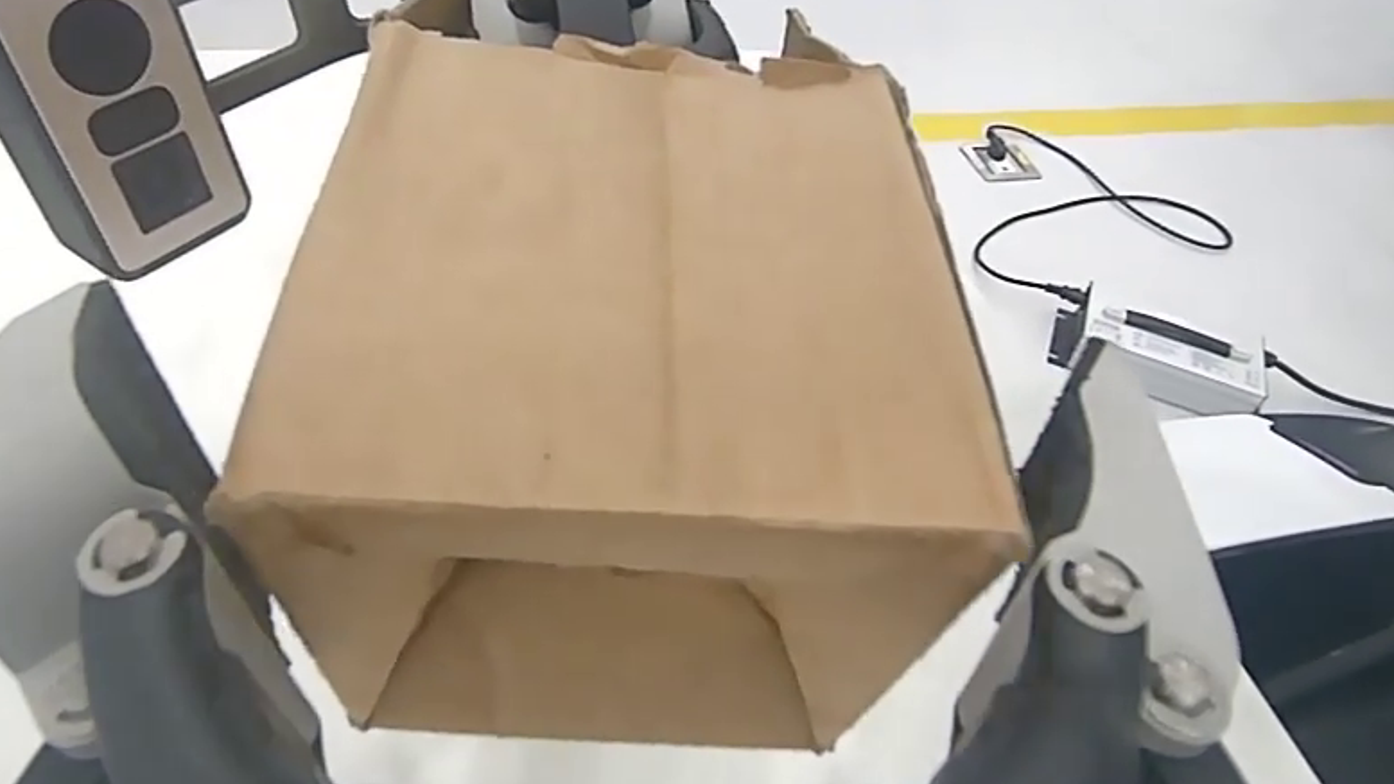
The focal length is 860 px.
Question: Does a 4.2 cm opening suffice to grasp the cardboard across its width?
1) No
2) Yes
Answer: 1) No

